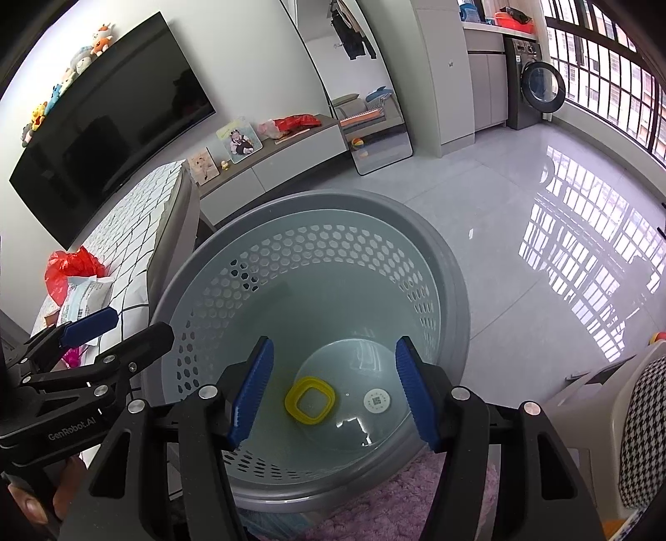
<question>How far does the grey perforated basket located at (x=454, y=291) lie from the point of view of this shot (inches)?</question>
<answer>That's 5.1 inches.</answer>
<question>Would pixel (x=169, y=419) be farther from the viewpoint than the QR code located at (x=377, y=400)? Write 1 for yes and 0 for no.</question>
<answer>0</answer>
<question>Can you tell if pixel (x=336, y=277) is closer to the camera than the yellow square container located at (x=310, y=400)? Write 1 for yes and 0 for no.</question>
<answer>1</answer>
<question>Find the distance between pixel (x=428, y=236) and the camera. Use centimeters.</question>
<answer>Looks like 16.0 centimeters.</answer>
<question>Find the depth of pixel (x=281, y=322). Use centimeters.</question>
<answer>Estimated at 34.2 centimeters.</answer>
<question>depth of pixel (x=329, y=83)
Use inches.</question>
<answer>I'd say 42.2 inches.</answer>
